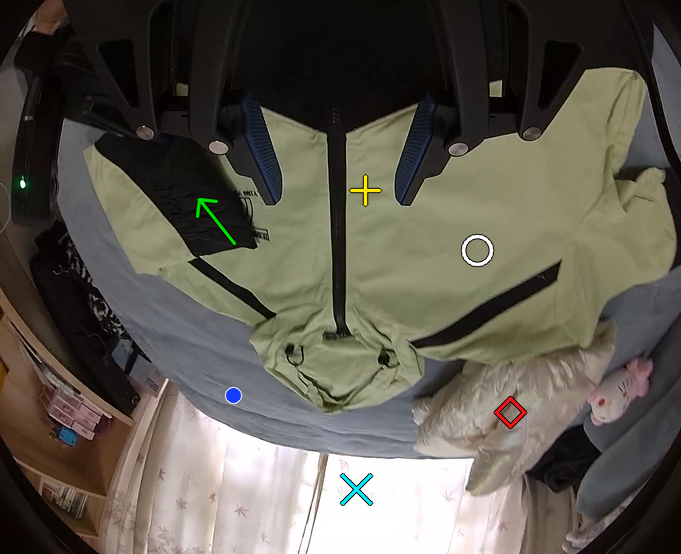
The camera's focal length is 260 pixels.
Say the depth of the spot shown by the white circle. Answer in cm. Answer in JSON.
{"result_cm": 22.8}
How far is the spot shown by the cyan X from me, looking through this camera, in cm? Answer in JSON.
{"result_cm": 82.7}
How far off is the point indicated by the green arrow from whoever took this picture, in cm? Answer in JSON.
{"result_cm": 22.9}
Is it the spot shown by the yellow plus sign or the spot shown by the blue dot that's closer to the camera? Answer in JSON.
{"result": "spot shown by the yellow plus sign"}
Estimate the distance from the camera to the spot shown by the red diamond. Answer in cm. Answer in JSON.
{"result_cm": 24.8}
